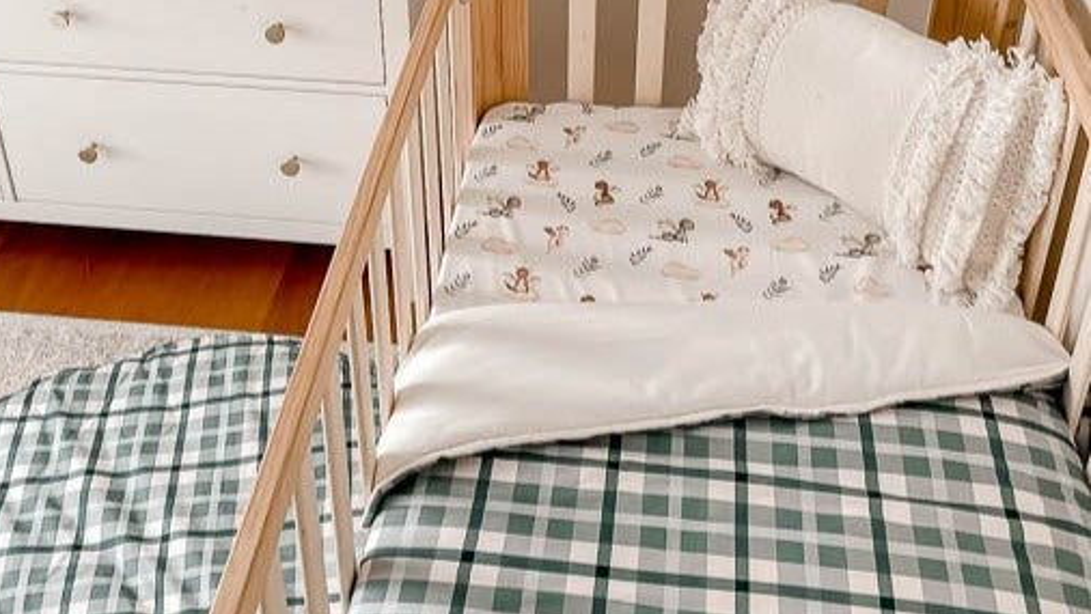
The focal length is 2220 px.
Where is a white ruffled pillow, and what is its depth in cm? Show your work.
Position in the image: (880, 121)
Edges: (708, 14), (1036, 216)
Apparent size = sqrt((1036 - 708)^2 + (216 - 14)^2) = 385 px
Physical size: about 49.7 cm
Distance from the camera = focal length * physical size / apparent size = 2220 * 49.7 / 385 = 286.6 cm
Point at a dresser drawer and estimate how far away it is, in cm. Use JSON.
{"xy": [177, 18], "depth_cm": 339.1}
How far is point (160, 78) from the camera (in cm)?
346.7
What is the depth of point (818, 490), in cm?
251.0
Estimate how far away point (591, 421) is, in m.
2.58
